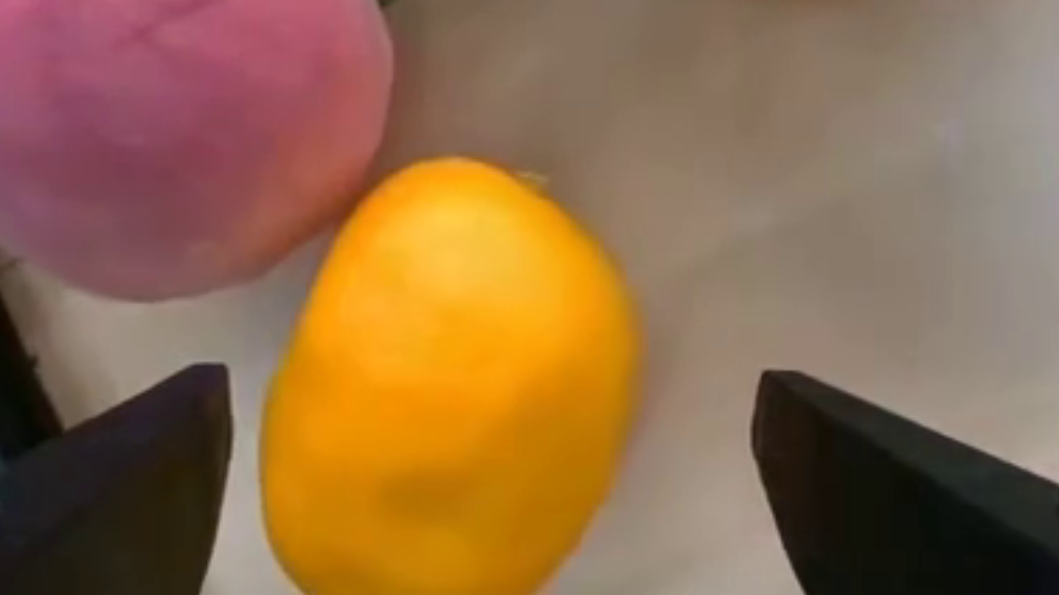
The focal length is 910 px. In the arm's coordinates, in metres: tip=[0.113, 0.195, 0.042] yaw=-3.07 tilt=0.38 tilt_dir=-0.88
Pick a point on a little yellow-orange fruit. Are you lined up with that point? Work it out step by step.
Little yellow-orange fruit: at (448, 394)
Spot straight below the gripper: (534, 383)
Error right in the image ≈ -0.012 m
Error up in the image ≈ -0.002 m
Image right, in the arm's axes = (cos(yaw), sin(yaw)) = (cos(-3.07), sin(-3.07)) = (-0.997, -0.072)
Image up, in the arm's axes = (-sin(yaw), cos(yaw)) = (0.072, -0.997)
Move = error right × image right + error up × image up = -0.012 × (-0.997, -0.072) + (-0.002) × (0.072, -0.997) = (0.012, 0.003) m
Goal = tip + move = (0.113, 0.195) + (0.012, 0.003) = (0.125, 0.198) m
Distance to move = √(0.012² + 0.003²) = 0.012 m
Lined up (within 0.02 m)? 0.012 < 0.02, so yes
